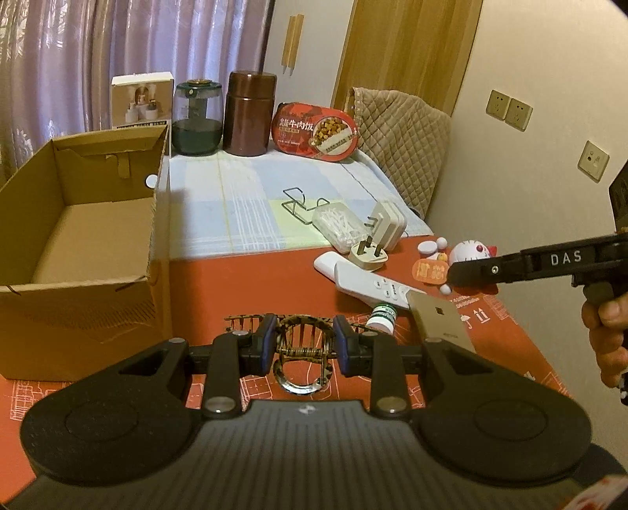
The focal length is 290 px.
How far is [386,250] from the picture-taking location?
1.475 ft

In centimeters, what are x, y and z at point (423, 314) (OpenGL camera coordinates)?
(13.6, -7.5, -31.8)

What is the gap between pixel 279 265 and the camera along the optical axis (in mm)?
388

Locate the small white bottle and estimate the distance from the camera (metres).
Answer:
[382,316], 0.306 metres

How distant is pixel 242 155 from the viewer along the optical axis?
2.117 feet

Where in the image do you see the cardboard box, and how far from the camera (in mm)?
(79, 251), 322 mm

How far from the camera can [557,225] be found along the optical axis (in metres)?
0.636

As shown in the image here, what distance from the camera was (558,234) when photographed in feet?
2.077

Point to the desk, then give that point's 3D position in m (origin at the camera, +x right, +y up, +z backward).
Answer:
[243,283], at (-0.077, -0.040, -0.352)

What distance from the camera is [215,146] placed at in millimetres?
630

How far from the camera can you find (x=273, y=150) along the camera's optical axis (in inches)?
27.51

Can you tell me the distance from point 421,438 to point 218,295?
308 millimetres

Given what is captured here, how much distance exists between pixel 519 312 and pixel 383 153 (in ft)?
2.286

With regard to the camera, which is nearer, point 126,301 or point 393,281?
point 126,301

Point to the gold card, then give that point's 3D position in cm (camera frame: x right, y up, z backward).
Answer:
(439, 318), at (16.0, -8.3, -32.4)

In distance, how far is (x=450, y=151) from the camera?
977mm

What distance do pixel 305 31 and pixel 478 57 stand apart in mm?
631

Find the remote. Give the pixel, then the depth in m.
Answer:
[373,284], 0.334 m

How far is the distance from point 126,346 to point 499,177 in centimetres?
104.4

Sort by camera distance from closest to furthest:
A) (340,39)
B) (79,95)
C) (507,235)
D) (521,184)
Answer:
(340,39)
(521,184)
(507,235)
(79,95)

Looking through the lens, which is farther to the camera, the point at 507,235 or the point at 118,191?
the point at 507,235

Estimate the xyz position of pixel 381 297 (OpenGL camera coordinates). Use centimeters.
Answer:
(8.5, -5.4, -32.4)
